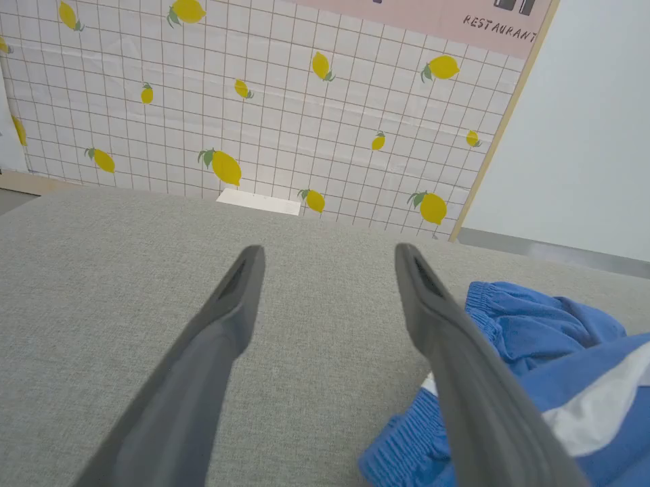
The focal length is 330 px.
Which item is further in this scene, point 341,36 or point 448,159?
point 448,159

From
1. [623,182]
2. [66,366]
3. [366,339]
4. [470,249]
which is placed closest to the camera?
[66,366]

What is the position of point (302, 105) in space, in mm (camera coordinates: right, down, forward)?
(-56, -341, 798)

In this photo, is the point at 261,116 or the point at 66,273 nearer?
the point at 66,273

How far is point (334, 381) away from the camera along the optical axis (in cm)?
22.4

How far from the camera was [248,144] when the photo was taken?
33.48 inches

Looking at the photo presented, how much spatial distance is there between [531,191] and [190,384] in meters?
1.242

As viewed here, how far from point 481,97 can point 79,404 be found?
910 millimetres

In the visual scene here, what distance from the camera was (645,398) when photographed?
18.7cm

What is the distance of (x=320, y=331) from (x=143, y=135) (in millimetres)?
834

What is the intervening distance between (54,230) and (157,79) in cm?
61.3

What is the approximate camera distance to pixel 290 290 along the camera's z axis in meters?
0.289

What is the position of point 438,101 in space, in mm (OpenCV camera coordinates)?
(275, -345, 788)

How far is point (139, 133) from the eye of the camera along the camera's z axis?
838mm

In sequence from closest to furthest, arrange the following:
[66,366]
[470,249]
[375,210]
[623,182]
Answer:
[66,366] → [470,249] → [375,210] → [623,182]

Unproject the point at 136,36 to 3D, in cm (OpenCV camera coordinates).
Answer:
(-43.3, -47.6, 71.3)

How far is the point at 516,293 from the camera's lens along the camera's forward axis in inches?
11.12

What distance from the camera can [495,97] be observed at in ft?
2.567

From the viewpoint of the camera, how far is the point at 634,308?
1.270ft

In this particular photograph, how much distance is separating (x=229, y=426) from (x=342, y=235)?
258 mm

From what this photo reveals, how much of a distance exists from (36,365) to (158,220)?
18.6cm

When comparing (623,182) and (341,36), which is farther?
(623,182)

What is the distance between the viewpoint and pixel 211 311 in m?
0.081
